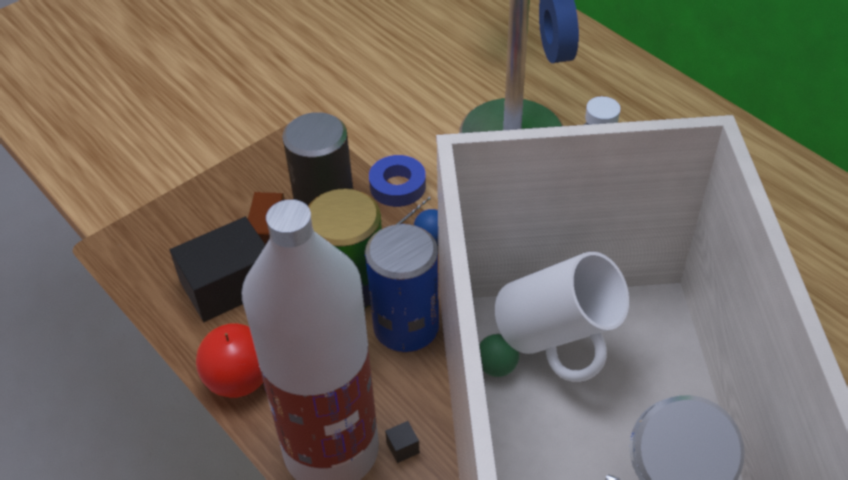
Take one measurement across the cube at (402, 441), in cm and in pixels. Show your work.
True size ≈ 3.0 cm
Edge pixels: (395, 426), (410, 457)
Size in the image = √((410 - 395)² + (457 - 426)²) = 34 px
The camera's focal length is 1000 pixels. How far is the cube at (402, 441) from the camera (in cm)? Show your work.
Distance from the camera = focal length × true size / size in the image = 1000 × 3.0 / 34 = 88.2 cm
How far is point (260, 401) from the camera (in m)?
0.945
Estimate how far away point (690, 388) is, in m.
0.940
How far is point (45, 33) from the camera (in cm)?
133.6
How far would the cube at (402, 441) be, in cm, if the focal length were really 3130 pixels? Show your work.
Distance from the camera = focal length × true size / size in the image = 3130 × 3.0 / 34 = 276.2 cm
